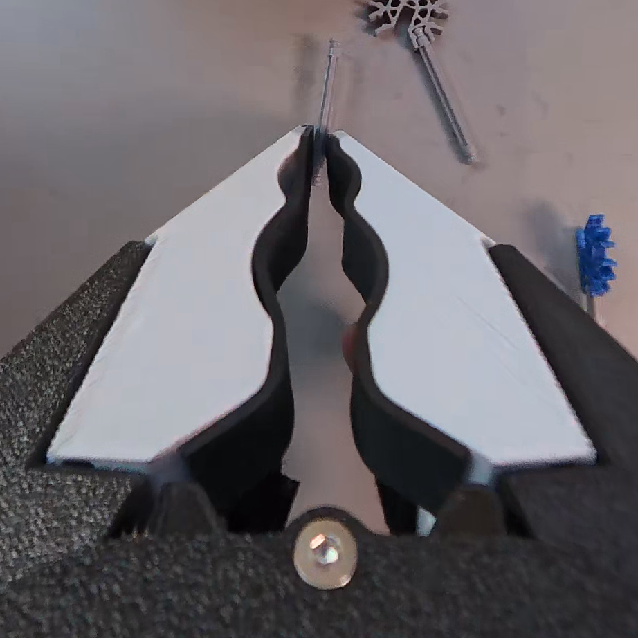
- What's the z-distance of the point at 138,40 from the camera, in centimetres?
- approx. 15.2 cm
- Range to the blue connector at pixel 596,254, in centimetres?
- approx. 13.9 cm
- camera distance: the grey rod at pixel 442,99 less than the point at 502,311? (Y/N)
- N
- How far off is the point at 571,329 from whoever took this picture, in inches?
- approx. 3.3 in
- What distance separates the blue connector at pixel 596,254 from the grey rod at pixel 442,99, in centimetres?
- approx. 5.7 cm
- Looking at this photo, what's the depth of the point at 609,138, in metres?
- approx. 0.145 m
